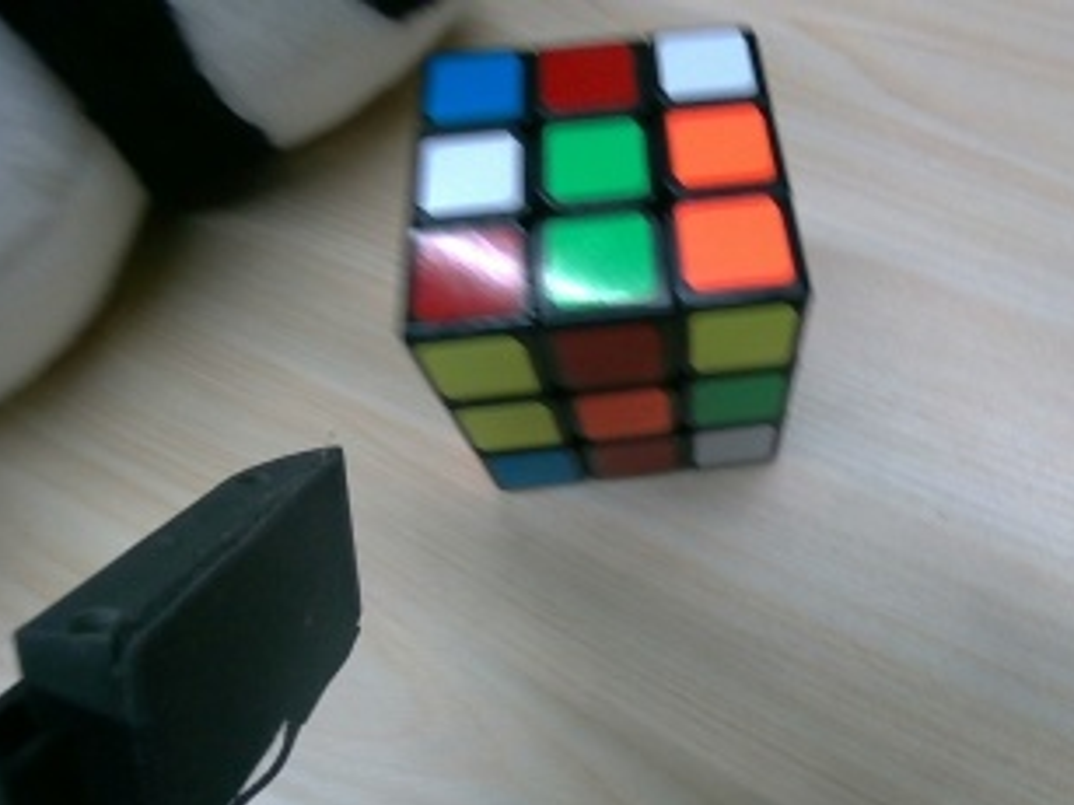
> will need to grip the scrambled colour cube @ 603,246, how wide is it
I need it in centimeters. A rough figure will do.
It measures about 5 cm.
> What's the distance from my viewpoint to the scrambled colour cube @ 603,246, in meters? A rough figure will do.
It's roughly 0.11 m from the lens.
